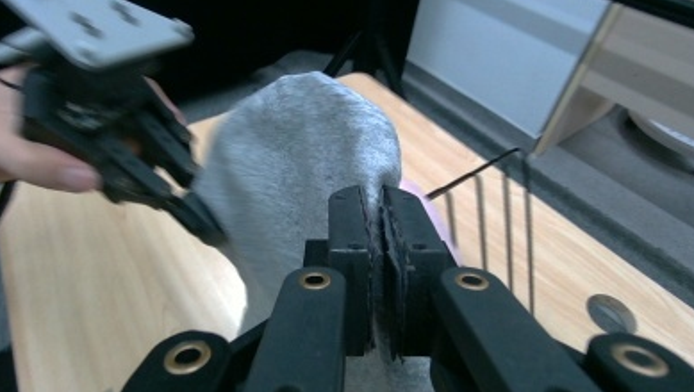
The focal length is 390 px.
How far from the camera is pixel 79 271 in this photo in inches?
15.97

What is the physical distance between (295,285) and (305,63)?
1.857 metres

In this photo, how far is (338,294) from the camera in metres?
0.067

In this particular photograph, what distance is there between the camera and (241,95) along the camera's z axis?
5.465 feet

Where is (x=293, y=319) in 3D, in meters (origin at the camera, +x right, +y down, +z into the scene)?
(-0.008, 0.020, 0.061)

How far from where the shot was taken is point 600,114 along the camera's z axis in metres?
1.714

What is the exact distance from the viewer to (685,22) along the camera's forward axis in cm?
80.2

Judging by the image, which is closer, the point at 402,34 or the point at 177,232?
the point at 177,232

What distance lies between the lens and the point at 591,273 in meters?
0.453

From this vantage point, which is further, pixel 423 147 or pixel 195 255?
pixel 423 147

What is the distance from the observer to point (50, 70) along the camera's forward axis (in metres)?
0.196

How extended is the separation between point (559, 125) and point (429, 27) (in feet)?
2.223

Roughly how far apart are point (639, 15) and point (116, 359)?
147.0cm

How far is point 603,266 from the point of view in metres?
0.463

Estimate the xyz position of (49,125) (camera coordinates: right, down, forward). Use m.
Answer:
(-0.152, -0.036, 0.191)

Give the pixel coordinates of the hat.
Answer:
[300,159]

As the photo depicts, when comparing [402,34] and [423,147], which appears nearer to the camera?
[423,147]

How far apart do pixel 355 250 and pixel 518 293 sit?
40.6 centimetres
